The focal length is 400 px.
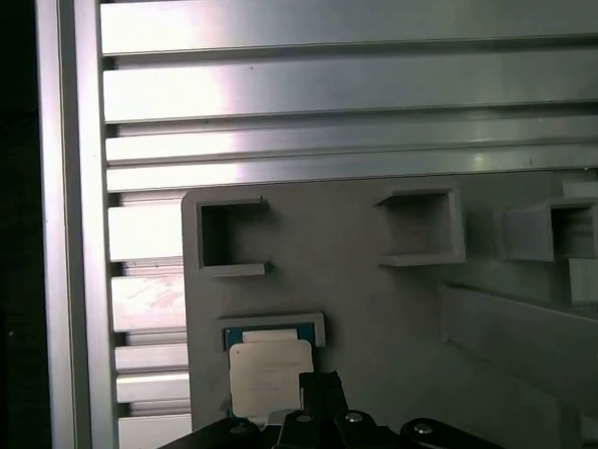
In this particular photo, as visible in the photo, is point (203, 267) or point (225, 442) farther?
point (203, 267)

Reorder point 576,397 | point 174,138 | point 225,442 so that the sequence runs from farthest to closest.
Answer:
point 174,138 → point 576,397 → point 225,442

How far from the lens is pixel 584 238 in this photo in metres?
0.195

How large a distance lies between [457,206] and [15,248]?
1196 mm

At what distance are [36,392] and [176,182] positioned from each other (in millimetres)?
1114

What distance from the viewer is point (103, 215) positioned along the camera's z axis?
22.7 centimetres

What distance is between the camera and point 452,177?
0.229m

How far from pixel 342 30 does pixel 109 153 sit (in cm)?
15.4

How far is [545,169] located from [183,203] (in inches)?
8.36

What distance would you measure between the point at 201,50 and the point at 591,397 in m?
0.238

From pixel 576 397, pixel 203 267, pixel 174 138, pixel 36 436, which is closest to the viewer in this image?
pixel 576 397

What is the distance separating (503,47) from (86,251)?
0.274m

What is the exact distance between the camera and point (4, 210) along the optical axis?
1050 millimetres

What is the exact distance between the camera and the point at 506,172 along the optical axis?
0.233 m

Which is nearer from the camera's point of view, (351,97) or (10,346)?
(351,97)

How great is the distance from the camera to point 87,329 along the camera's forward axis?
0.223m

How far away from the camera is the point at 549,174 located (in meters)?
0.231

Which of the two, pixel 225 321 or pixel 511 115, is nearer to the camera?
pixel 225 321

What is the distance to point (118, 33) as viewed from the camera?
0.233 meters

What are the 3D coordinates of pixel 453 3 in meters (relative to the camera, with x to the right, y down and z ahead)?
(0.092, -0.132, 0.239)

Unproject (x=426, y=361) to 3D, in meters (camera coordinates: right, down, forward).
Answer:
(0.072, 0.076, 0.221)

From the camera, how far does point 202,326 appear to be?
8.59 inches

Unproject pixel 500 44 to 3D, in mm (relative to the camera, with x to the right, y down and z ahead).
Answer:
(121, -108, 241)
